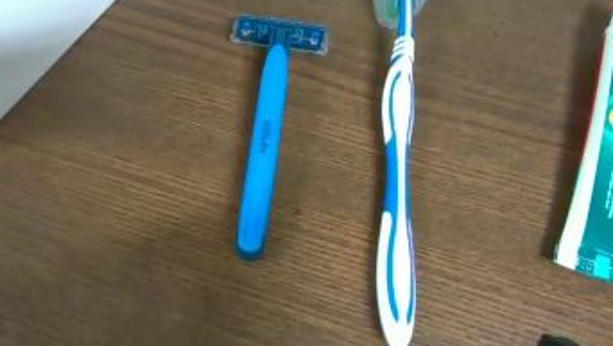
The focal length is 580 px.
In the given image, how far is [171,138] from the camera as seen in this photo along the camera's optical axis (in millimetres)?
232

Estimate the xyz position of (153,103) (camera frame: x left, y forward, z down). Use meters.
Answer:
(0.065, 0.240, -0.030)

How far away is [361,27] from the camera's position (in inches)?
11.11

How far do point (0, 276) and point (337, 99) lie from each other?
15.2cm

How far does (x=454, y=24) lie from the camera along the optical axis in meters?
0.292

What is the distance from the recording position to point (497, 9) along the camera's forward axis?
0.990ft

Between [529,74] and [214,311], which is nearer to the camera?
[214,311]

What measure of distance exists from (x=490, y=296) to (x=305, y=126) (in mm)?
95

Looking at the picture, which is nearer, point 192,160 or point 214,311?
point 214,311

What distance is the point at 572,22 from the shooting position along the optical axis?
12.00 inches

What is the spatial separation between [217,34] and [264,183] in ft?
0.295

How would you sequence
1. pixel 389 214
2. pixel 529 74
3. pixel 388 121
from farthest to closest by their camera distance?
pixel 529 74, pixel 388 121, pixel 389 214

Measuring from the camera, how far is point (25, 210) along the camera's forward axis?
205 millimetres

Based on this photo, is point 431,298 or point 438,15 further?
point 438,15

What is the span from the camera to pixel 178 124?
0.236 metres

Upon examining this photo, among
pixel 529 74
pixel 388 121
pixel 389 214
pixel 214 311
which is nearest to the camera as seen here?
pixel 214 311

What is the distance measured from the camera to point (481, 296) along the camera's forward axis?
0.712ft

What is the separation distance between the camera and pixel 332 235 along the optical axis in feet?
0.724

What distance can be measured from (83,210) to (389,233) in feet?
0.370

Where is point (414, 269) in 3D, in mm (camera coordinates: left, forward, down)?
(-37, 211, 34)

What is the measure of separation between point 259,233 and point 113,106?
0.087 m

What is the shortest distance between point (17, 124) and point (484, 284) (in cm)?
19.1

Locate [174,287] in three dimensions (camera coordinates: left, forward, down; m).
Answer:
(0.046, 0.200, 0.040)
